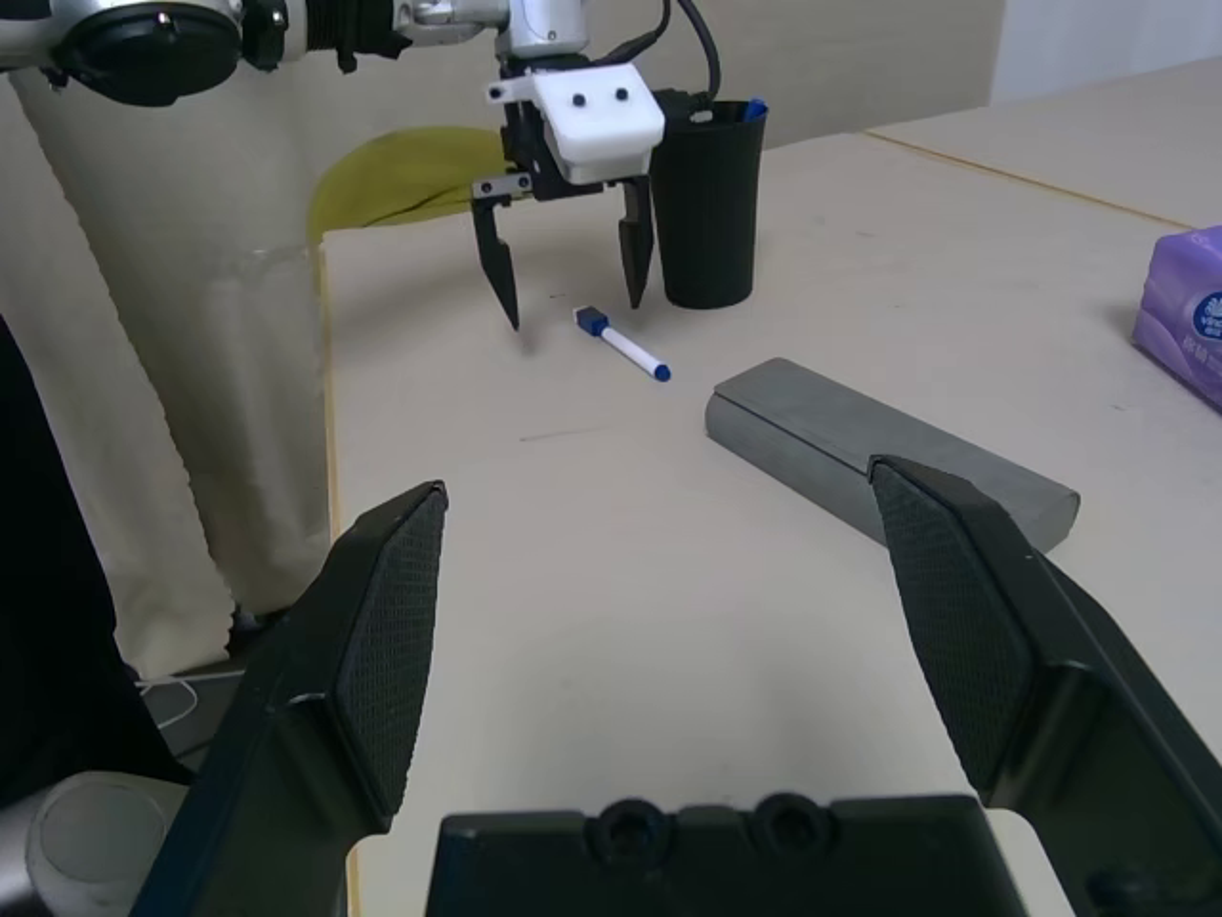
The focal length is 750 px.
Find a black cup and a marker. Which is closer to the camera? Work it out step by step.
Black cup: pixel (707, 163), depth ≈ 44.9 cm
Marker: pixel (592, 319), depth ≈ 49.5 cm
Compare the depths: 44.9 < 49.5
Closer: black cup
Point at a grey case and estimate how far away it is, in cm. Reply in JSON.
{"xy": [804, 428], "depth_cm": 33.4}
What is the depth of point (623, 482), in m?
0.363
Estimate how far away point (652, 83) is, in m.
1.062
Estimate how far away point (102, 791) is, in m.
0.371
